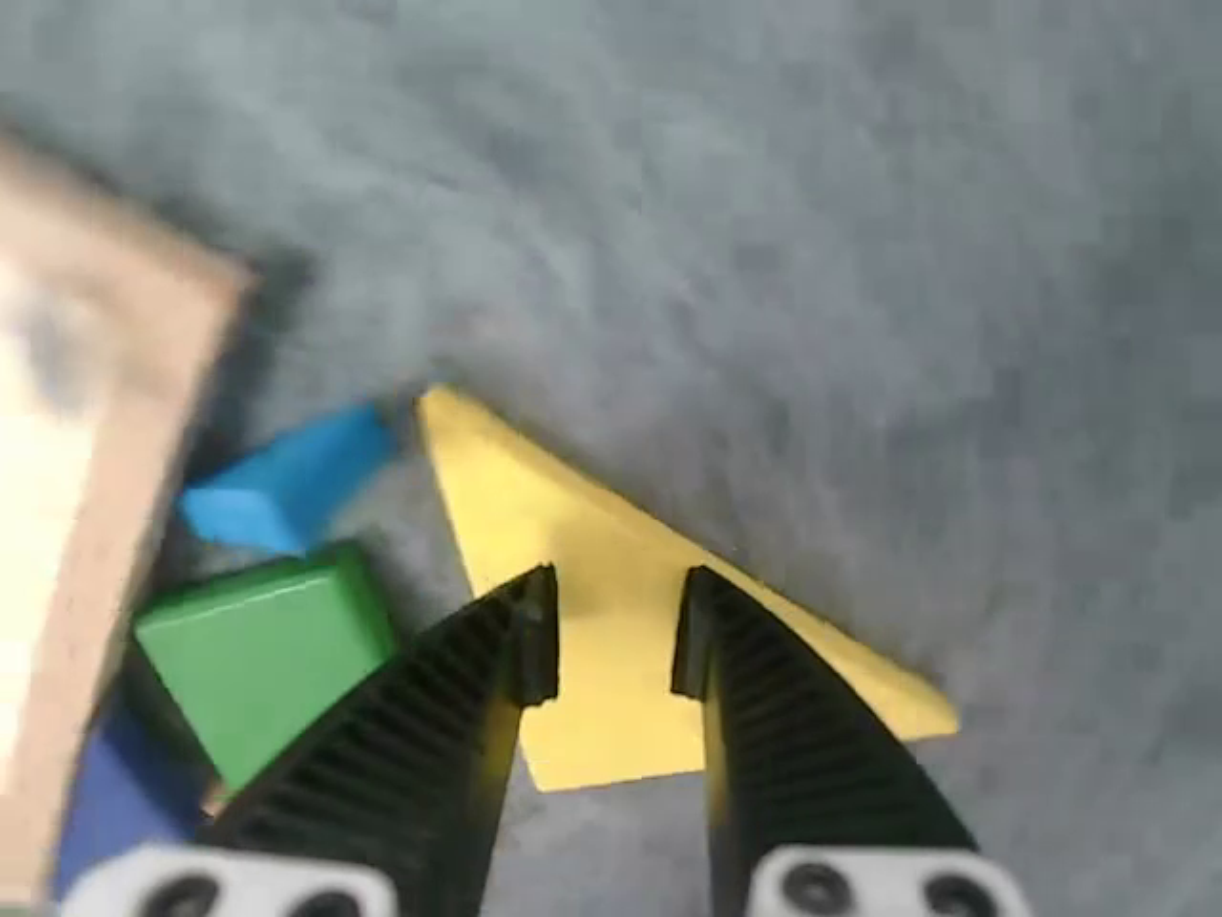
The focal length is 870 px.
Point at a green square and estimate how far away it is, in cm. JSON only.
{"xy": [270, 650], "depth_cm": 13.0}
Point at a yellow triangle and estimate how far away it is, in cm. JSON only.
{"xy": [631, 631], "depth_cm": 13.7}
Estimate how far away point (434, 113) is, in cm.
10.7
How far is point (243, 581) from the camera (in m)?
0.129
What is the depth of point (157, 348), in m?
0.109
